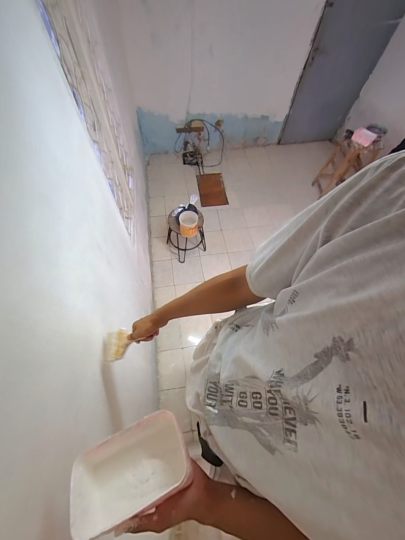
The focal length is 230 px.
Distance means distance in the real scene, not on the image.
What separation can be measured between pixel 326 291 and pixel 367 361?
0.069 metres

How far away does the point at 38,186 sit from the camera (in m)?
0.739

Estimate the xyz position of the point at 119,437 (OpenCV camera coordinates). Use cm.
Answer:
(-14.9, 29.9, 39.9)

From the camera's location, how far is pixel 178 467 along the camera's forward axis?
405 millimetres

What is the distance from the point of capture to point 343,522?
191 mm

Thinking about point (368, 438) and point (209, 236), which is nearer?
point (368, 438)

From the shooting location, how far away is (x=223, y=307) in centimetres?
50.7

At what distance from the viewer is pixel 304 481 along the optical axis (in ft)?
0.746

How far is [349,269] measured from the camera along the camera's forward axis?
0.216 meters

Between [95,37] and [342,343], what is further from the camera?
[95,37]

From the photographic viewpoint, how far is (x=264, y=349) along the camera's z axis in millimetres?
332

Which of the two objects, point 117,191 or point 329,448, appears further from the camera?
point 117,191

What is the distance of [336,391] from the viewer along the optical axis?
0.690ft

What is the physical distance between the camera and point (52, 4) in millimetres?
803

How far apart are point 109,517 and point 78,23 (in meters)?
1.679

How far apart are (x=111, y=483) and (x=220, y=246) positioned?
2236mm

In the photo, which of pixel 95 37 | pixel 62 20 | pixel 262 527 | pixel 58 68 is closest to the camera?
pixel 262 527

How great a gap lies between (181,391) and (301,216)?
1.854 m

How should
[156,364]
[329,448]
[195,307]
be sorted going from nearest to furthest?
1. [329,448]
2. [195,307]
3. [156,364]

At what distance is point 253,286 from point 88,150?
0.841 metres

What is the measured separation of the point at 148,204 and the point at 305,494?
2.829m

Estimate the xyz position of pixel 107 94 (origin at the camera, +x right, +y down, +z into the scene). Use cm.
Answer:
(-60.1, -110.1, 141.1)

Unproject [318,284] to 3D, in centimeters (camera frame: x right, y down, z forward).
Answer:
(12.0, 1.6, 24.3)
